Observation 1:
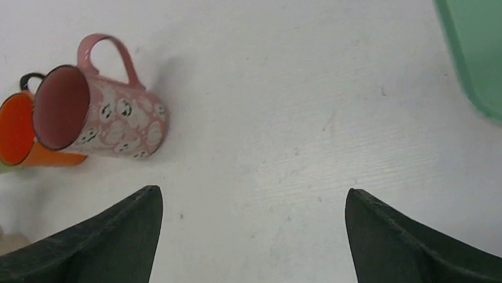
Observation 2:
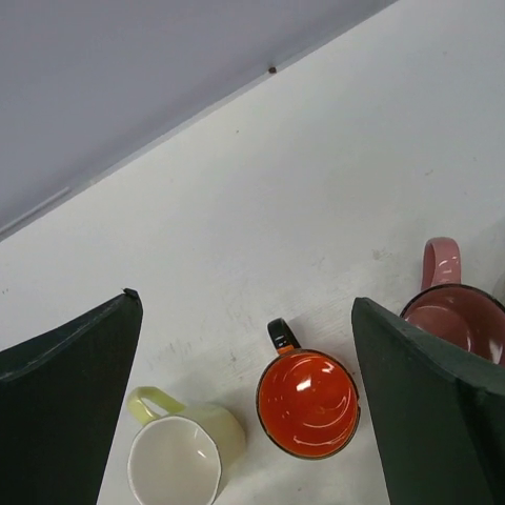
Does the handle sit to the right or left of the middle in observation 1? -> left
